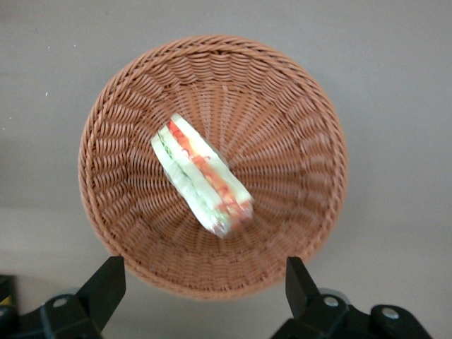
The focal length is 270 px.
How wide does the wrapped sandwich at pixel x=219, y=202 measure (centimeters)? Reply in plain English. The width of the wrapped sandwich at pixel x=219, y=202 is 5.0 cm.
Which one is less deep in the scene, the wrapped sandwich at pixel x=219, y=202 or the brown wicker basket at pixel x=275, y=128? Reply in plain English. Of the wrapped sandwich at pixel x=219, y=202 and the brown wicker basket at pixel x=275, y=128, nearest the camera position is the wrapped sandwich.
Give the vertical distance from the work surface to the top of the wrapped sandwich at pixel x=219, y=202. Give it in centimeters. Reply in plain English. The top of the wrapped sandwich at pixel x=219, y=202 is 12.9 cm above the work surface.
